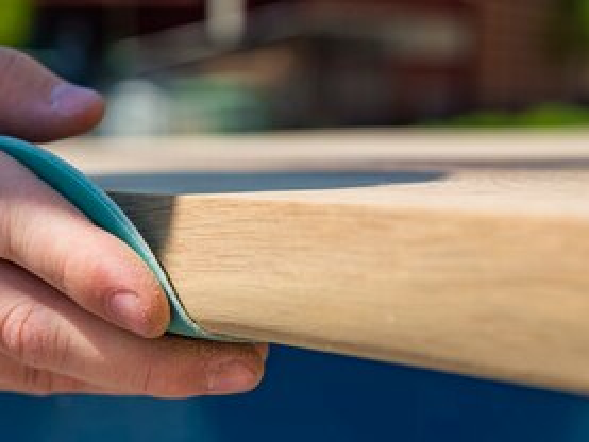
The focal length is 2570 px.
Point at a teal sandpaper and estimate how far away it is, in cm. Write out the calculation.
Pixel: (98, 217)
Edge pixels: (9, 137), (220, 338)
Size in the image = sqrt((220 - 9)**2 + (338 - 137)**2) = 291 px
Real size ~ 7.5 cm
Distance from the camera = focal length * real size / size in the image = 2570 * 7.5 / 291 = 66.2 cm
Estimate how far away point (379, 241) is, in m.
0.57
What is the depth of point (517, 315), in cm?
53.8
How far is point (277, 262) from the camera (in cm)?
60.3
